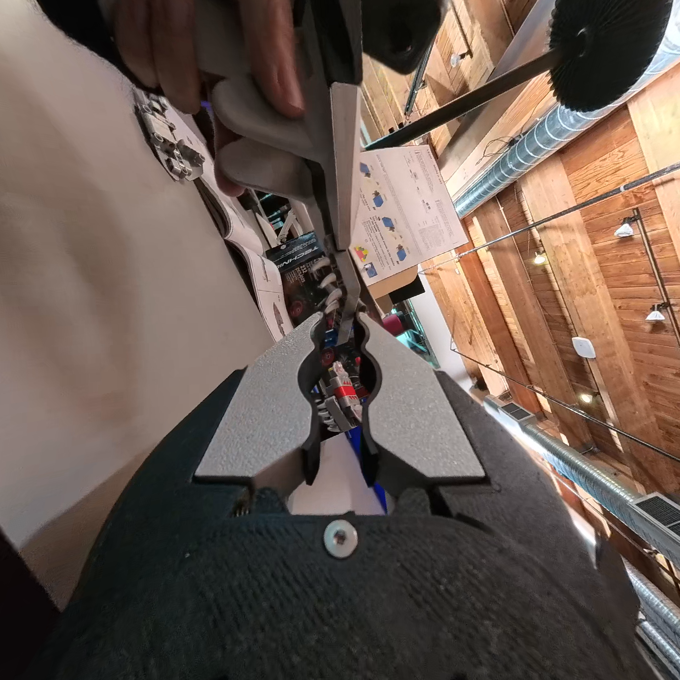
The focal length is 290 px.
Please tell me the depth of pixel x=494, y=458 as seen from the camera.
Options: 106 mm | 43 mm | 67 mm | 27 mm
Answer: 67 mm
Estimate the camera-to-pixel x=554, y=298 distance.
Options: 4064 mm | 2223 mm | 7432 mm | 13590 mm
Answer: 4064 mm
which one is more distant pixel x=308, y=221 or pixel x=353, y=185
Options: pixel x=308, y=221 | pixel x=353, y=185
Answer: pixel x=308, y=221
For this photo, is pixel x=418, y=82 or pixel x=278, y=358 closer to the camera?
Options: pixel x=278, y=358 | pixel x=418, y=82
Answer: pixel x=278, y=358
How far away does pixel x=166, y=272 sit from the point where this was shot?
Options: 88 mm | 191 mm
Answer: 191 mm
